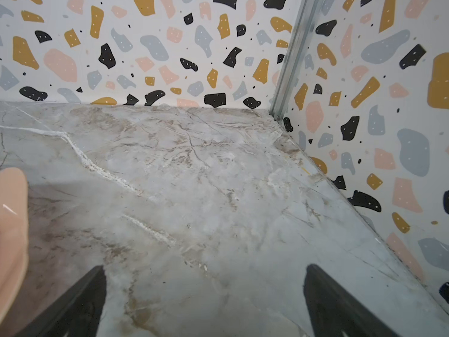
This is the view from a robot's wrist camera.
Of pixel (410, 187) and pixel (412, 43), pixel (410, 187) is lower.
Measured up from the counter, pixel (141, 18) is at 14.9 cm.
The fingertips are 9.7 cm off the counter.
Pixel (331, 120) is 4.3 cm above the counter.
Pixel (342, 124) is 4.8 cm above the counter.
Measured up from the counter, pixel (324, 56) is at 13.2 cm.
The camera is 19.3 cm above the counter.
